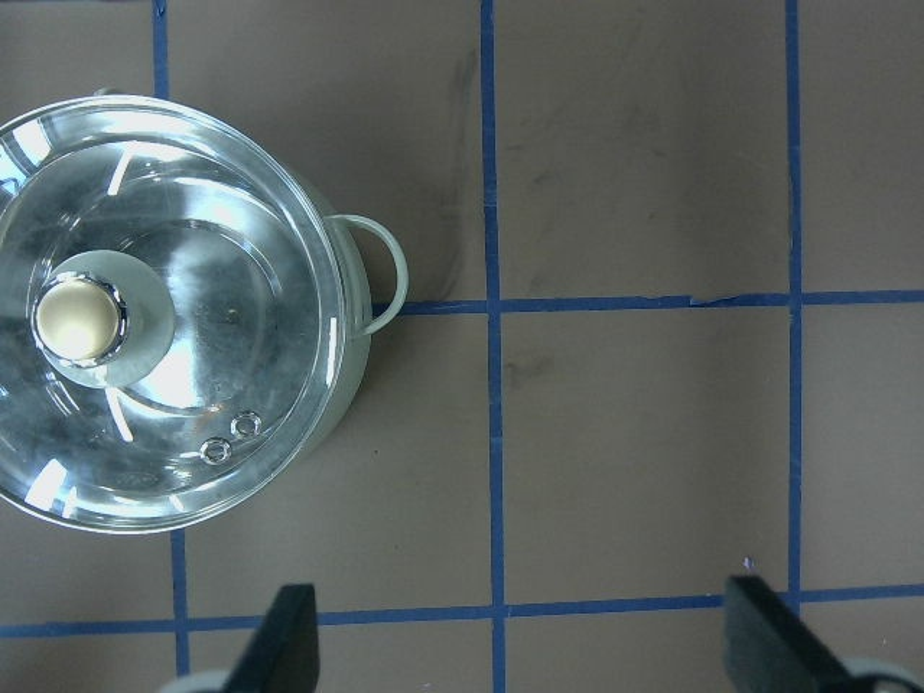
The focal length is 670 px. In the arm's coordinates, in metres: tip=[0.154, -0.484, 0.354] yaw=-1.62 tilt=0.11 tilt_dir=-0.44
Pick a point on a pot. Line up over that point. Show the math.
Pot: pixel (188, 325)
Going straight down, the gripper lands at: (464, 425)
Offset right in the image ~ -0.177 m
Offset up in the image ~ 0.076 m
Image right, in the arm's axes = (cos(yaw), sin(yaw)) = (cos(-1.62), sin(-1.62)) = (-0.049, -0.999)
Image up, in the arm's axes = (-sin(yaw), cos(yaw)) = (0.999, -0.049)
Move = offset right * image right + offset up * image up = -0.177 * (-0.049, -0.999) + 0.076 * (0.999, -0.049) = (0.085, 0.173) m
Goal = tip + move = (0.154, -0.484) + (0.085, 0.173) = (0.239, -0.311) m
Distance to move = sqrt(0.085**2 + 0.173**2) = 0.193 m
Already lined up (within 0.02 m)? 0.193 >= 0.02, so no
